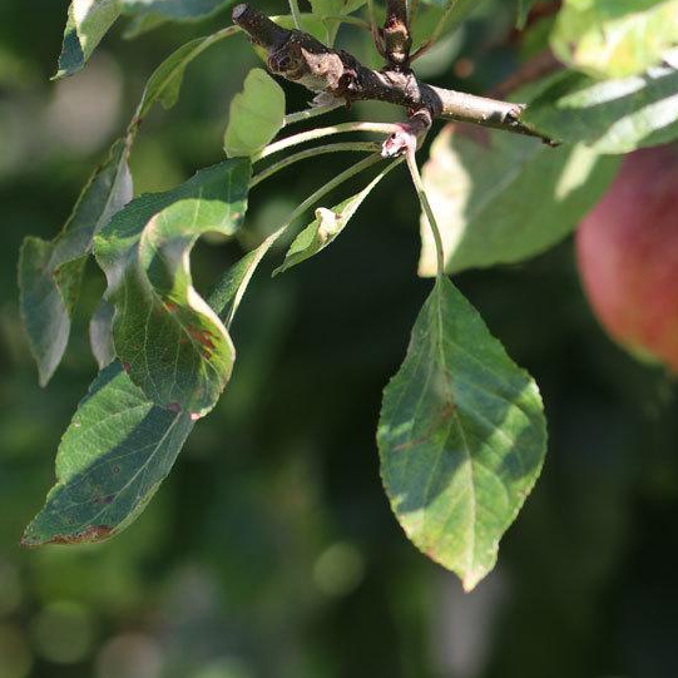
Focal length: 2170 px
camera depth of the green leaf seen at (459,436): 0.517 m.
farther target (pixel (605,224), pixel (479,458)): Pixel (605,224).
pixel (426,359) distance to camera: 0.522 m.
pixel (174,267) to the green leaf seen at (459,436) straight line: 0.087 m.
